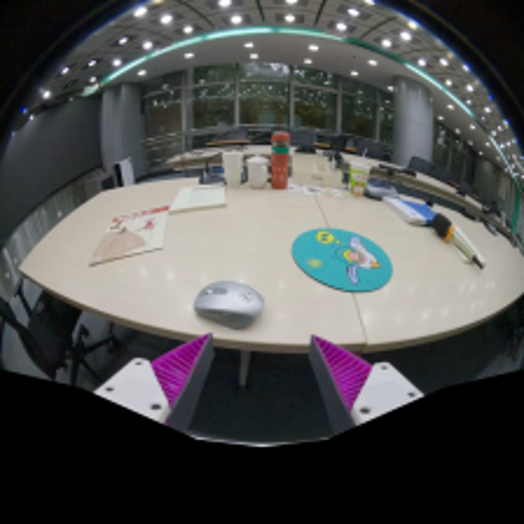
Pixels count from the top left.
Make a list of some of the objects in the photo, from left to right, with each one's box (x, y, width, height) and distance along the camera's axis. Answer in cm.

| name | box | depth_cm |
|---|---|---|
| magazine | [89, 206, 79, 58] | 46.2 |
| white notebook | [168, 185, 57, 28] | 66.6 |
| black office chair | [192, 136, 21, 14] | 390.4 |
| silver computer mouse | [194, 281, 70, 49] | 25.6 |
| white cup | [222, 152, 21, 35] | 69.4 |
| black office chair | [225, 129, 23, 11] | 377.8 |
| white cup | [246, 157, 23, 32] | 71.6 |
| black office chair | [250, 131, 21, 14] | 289.8 |
| red bottle | [271, 131, 19, 58] | 65.0 |
| black office chair | [290, 131, 26, 16] | 270.2 |
| round teal mouse pad | [292, 229, 101, 63] | 38.2 |
| green cup | [351, 161, 19, 35] | 66.1 |
| black office chair | [356, 138, 28, 23] | 297.9 |
| blue and white book | [381, 196, 54, 29] | 59.5 |
| black office chair | [407, 157, 28, 18] | 261.5 |

